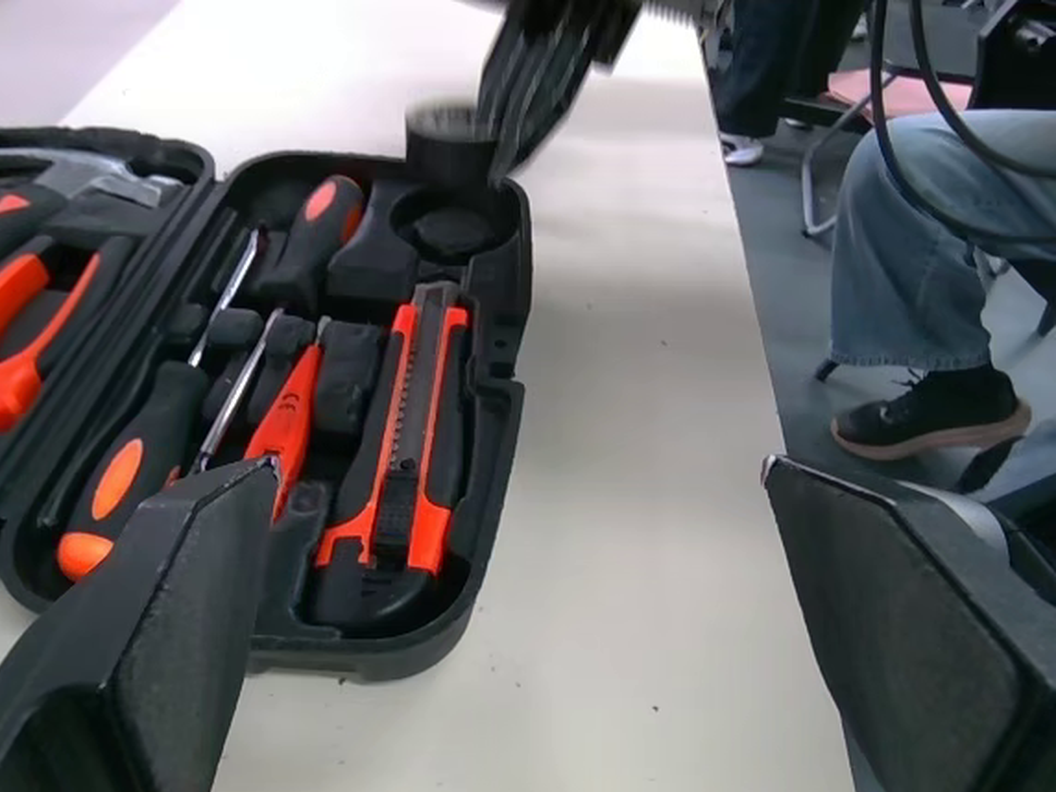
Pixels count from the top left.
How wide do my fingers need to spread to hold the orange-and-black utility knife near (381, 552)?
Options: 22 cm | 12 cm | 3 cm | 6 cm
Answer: 3 cm
